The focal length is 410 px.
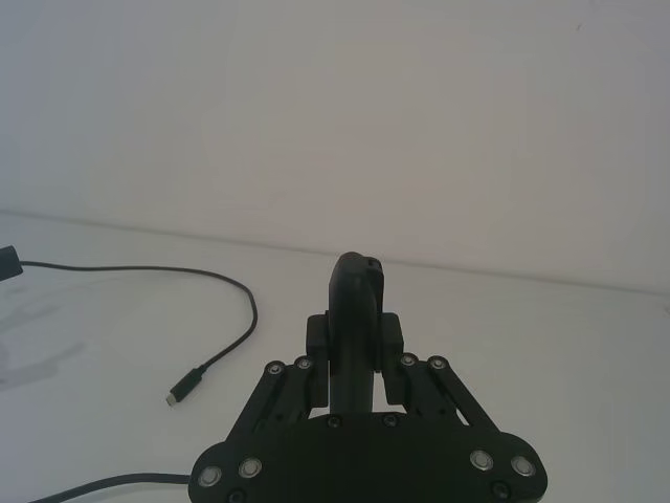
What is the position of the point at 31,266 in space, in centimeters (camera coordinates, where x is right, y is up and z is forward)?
(-38.5, -1.9, 51.4)

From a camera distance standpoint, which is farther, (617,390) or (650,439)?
(617,390)

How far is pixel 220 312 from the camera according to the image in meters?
0.442

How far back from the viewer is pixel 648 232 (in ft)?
1.640

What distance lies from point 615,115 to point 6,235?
31.71 inches

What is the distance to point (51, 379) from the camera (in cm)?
35.1

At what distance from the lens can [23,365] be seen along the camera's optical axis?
14.36 inches

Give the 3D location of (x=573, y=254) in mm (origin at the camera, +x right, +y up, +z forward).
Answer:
(308, -3, 534)

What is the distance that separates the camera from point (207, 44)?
0.510m

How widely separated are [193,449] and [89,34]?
0.542 meters

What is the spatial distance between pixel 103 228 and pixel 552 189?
628 mm

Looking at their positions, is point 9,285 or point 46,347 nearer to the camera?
point 46,347

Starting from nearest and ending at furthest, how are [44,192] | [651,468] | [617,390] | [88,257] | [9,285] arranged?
[651,468]
[617,390]
[9,285]
[88,257]
[44,192]

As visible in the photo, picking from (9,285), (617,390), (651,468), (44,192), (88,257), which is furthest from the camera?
(44,192)

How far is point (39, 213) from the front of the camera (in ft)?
2.305

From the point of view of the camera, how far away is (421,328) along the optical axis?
0.424m

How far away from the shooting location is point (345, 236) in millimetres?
594

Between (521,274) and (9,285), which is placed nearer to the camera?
(9,285)

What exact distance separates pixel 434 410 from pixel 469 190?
17.32 inches

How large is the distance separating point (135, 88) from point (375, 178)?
35.0 cm

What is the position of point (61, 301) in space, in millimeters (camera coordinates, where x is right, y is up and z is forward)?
(-306, -55, 452)

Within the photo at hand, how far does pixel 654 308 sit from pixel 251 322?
468 millimetres

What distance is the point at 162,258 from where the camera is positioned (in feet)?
1.798
